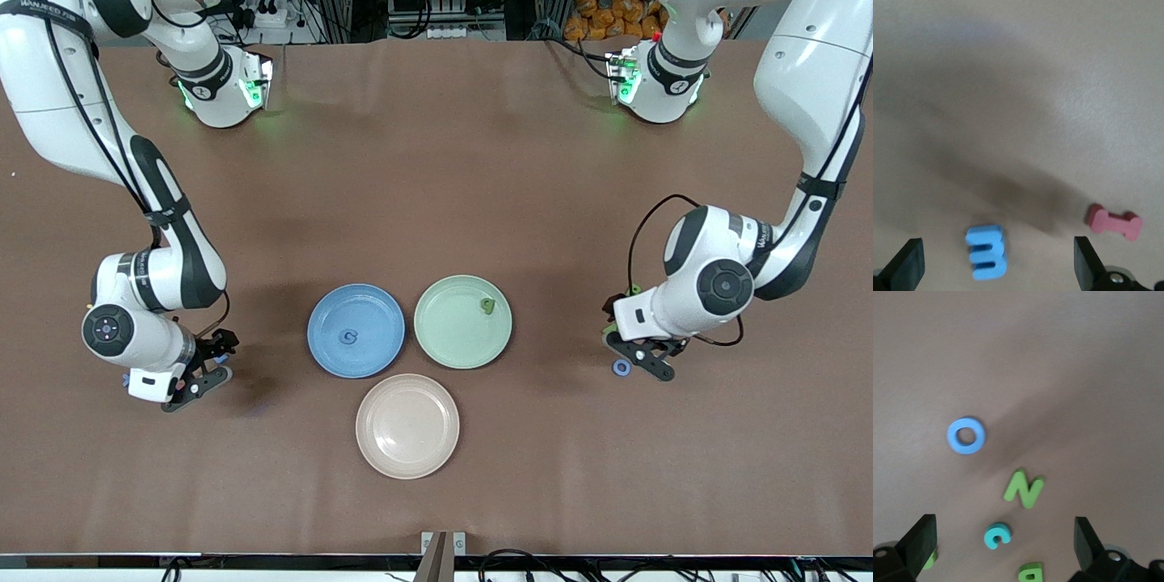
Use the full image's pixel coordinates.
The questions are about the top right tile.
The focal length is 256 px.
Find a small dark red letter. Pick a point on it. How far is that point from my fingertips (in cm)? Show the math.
Where the fingertips would meet: at (999, 241), depth ≈ 16.4 cm
Small dark red letter: at (1114, 222), depth ≈ 16.2 cm
Forward = object depth − fingertip depth = 16.2 − 16.4 = -0.2 cm
Right of the fingertips ≈ 7.3 cm
Down from the fingertips ≈ -1.2 cm
Straight-line distance = √(forward² + right² + down²) = √((-0.2)² + 7.3² + (-1.2)²) = 7.4 cm
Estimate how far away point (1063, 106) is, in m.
0.152
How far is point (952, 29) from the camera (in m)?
0.144
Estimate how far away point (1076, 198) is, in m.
0.165
